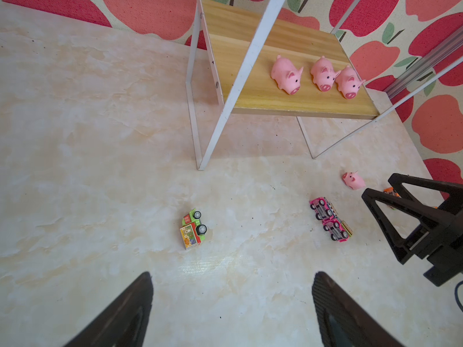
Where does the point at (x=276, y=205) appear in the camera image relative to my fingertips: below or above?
above
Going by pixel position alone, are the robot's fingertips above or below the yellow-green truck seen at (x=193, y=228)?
below
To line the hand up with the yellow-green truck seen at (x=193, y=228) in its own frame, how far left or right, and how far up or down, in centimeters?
6 cm to the left, 12 cm down
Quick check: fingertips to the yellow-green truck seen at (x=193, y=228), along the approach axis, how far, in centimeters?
16 cm
